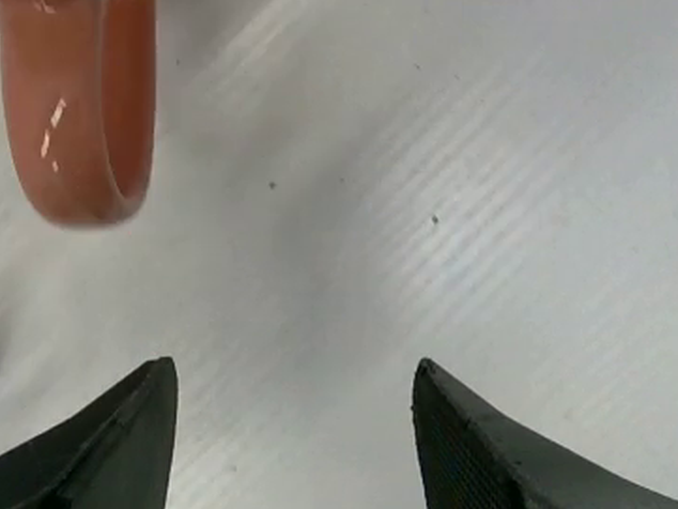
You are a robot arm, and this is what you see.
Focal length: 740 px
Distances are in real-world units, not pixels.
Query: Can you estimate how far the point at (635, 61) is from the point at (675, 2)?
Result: 16 millimetres
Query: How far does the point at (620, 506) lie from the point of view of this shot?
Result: 80 millimetres
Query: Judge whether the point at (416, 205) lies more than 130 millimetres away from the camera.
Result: yes
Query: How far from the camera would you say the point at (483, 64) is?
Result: 187 millimetres
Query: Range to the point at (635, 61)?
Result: 190 millimetres
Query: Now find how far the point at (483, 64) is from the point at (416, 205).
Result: 39 millimetres
